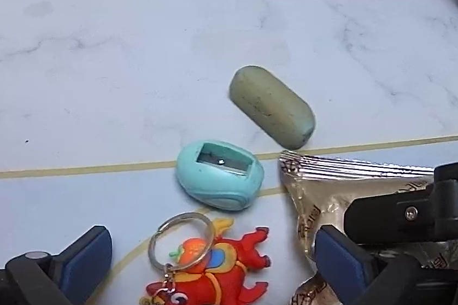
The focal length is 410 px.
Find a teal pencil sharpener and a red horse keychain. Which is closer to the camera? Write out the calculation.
Teal pencil sharpener: at (218, 174), depth ≈ 17.4 cm
Red horse keychain: at (206, 275), depth ≈ 15.4 cm
Compare the depths: 15.4 < 17.4
Answer: red horse keychain
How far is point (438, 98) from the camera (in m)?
0.271
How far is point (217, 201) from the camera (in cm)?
17.8
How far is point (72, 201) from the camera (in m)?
0.177
